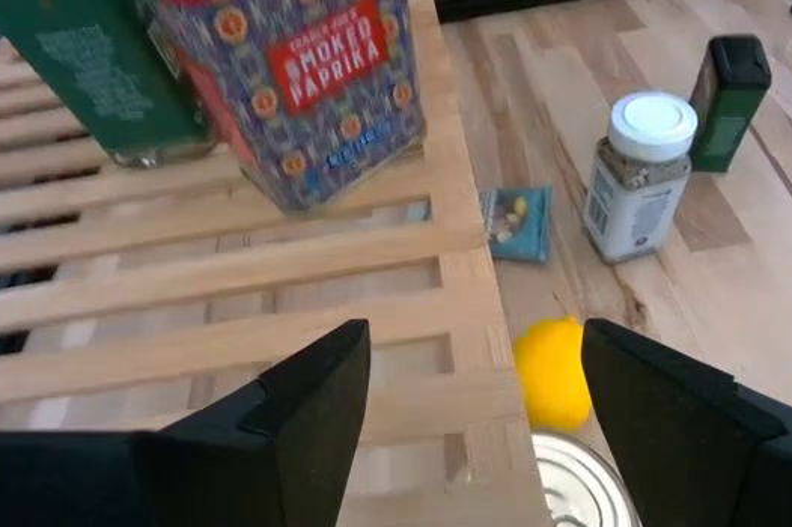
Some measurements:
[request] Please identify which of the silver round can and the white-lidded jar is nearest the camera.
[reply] That's the silver round can.
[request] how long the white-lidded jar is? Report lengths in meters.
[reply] I'd put the white-lidded jar at 0.112 m.
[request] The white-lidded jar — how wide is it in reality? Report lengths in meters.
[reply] About 0.053 m across.
